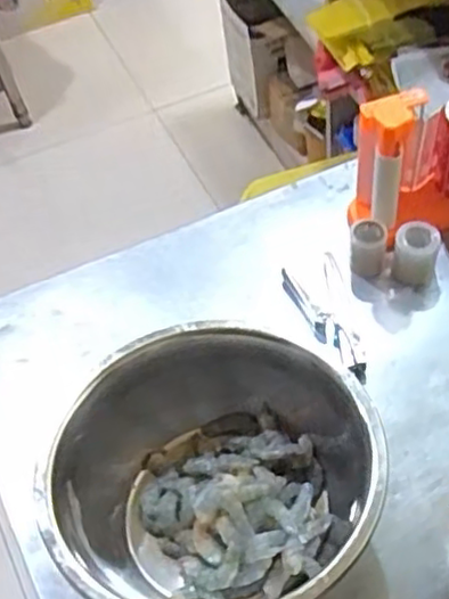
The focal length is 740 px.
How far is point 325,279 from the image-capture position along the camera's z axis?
2.843ft

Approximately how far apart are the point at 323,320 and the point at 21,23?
6.757 ft

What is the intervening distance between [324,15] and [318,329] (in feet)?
2.975

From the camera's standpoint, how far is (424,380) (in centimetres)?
78.3

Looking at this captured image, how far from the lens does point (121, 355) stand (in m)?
0.698

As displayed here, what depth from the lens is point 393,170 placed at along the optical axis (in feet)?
2.726

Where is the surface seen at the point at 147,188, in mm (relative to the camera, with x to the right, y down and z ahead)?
(-200, -286, 2219)

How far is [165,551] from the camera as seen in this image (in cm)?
68.1

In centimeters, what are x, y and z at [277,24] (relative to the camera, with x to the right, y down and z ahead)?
(13.8, -61.6, 189.0)

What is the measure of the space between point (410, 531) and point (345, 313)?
270mm

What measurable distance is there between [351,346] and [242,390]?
0.148 meters

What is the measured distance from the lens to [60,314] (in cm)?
85.8

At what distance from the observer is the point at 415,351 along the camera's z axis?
81.0 centimetres

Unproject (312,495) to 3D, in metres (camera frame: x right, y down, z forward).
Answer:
(0.084, 0.189, 0.686)

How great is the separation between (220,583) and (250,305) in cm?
32.4

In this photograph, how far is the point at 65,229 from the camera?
2209 millimetres

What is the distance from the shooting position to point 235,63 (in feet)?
7.381
